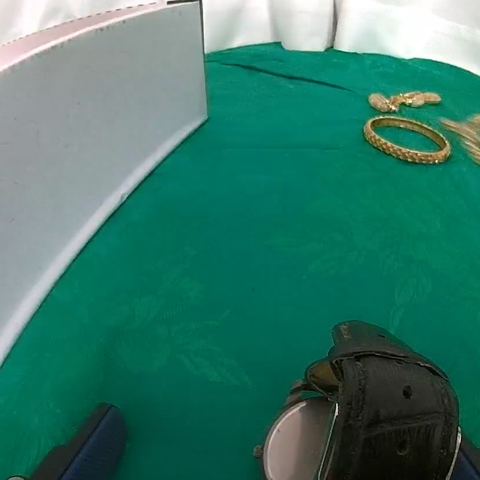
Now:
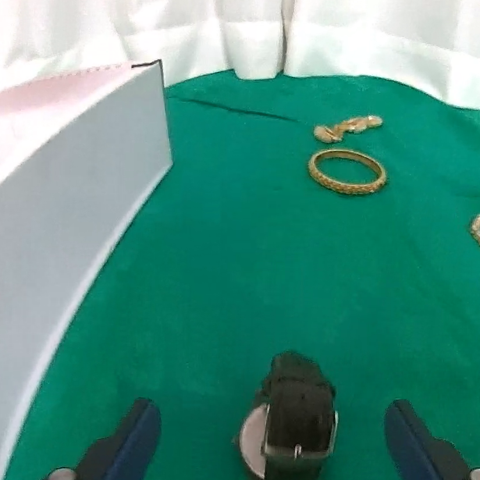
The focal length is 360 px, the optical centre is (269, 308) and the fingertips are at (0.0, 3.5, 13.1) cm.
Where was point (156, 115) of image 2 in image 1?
[188, 58]
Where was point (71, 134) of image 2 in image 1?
[82, 48]
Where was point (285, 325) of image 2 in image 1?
[337, 301]
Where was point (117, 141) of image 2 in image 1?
[138, 74]
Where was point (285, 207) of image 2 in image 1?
[336, 168]
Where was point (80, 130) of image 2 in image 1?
[94, 47]
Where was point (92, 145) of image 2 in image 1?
[103, 69]
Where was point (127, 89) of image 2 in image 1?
[158, 22]
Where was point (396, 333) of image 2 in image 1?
[472, 327]
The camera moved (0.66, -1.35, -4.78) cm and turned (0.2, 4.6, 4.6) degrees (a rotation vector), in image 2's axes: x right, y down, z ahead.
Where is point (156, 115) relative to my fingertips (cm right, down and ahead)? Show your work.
Match in image 1: (188, 58)
Lens distortion: too large to triangulate
Estimated depth ≈ 23.6 cm
Right of the camera ≈ -8.6 cm
Down from the camera ≈ -14.7 cm
Offset = (right, down, depth) - fingertips = (-8.6, -14.7, 23.6) - (0.0, 3.5, 13.1) = (-8.6, -18.2, 10.5) cm
Is that point where the fingertips would close? no
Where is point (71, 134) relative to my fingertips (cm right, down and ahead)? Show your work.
Match in image 1: (82, 48)
Lens distortion: too large to triangulate
Estimated depth ≈ 14.9 cm
Right of the camera ≈ -10.2 cm
Down from the camera ≈ -9.0 cm
Offset = (right, down, depth) - fingertips = (-10.2, -9.0, 14.9) - (0.0, 3.5, 13.1) = (-10.2, -12.5, 1.8) cm
Is that point where the fingertips would close? no
